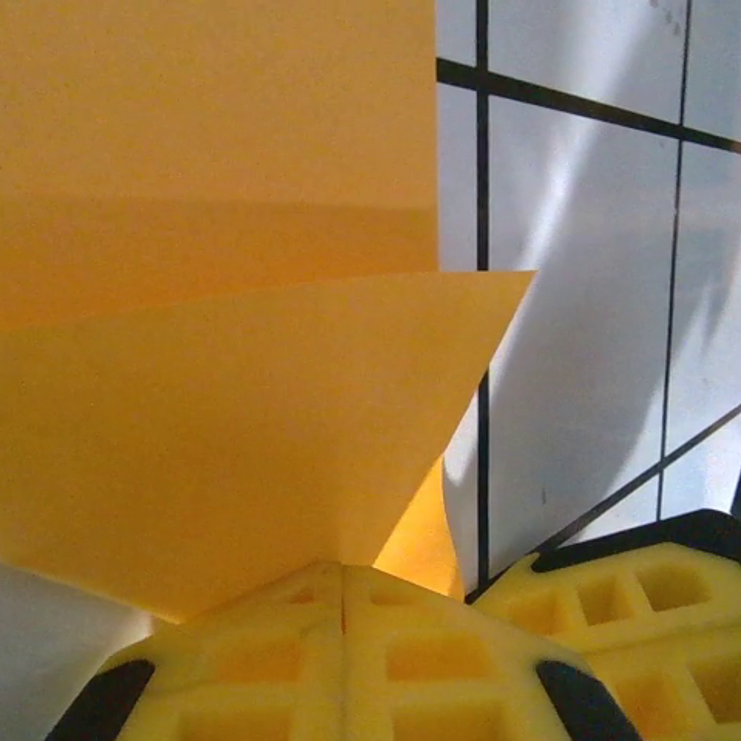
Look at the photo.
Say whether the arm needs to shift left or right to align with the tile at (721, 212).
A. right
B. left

A

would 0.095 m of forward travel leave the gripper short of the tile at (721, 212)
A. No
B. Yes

B

